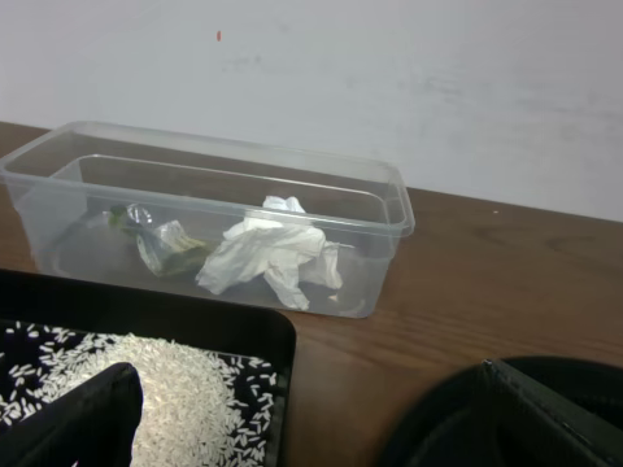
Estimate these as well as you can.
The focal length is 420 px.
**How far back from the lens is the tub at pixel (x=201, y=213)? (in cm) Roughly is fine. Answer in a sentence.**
It's 31 centimetres away.

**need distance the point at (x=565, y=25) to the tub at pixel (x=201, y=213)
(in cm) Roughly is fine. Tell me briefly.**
About 47 centimetres apart.

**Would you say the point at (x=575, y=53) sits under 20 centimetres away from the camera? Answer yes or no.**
No.

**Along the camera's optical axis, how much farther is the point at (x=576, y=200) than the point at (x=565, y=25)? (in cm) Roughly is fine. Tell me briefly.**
Around 11 centimetres, I think.

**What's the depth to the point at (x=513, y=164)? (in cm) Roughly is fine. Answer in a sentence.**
It's about 58 centimetres away.

